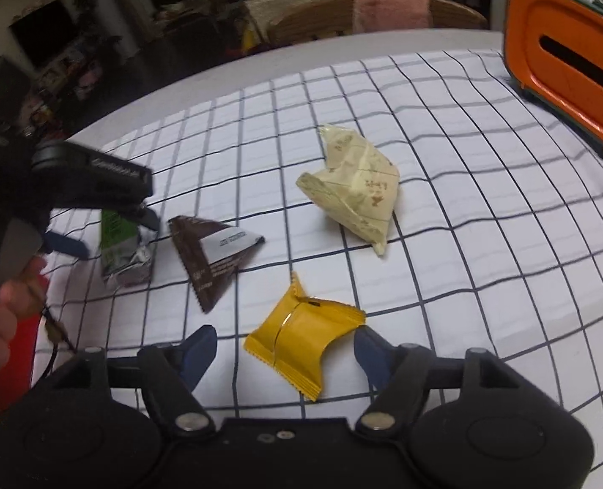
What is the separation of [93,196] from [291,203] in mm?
143

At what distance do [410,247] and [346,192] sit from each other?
60 mm

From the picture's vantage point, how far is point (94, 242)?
0.271m

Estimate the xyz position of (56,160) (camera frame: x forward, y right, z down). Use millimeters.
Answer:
(133, -136, -49)

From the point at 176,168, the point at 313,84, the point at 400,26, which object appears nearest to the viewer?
the point at 176,168

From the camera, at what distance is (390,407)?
61 mm

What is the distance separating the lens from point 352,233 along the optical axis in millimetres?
213

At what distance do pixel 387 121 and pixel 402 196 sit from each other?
0.094 metres

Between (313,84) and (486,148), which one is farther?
(313,84)

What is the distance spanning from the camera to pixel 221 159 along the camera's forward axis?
28.8 centimetres

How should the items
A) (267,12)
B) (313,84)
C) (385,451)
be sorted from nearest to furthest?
1. (385,451)
2. (313,84)
3. (267,12)

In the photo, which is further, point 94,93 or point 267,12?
point 94,93

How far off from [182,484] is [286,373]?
12.9 cm

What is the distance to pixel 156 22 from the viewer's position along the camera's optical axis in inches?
91.92

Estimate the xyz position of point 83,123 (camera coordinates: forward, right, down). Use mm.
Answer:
(2350, -2070, -1197)

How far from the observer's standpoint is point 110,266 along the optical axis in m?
0.222

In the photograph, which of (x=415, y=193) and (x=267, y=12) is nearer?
(x=415, y=193)

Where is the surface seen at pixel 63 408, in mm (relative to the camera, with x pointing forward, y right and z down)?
(46, -51, 35)

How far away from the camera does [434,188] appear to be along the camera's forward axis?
21.9cm

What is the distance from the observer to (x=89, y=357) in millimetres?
73

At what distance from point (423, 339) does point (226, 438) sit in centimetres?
14.2

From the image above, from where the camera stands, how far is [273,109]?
1.043ft
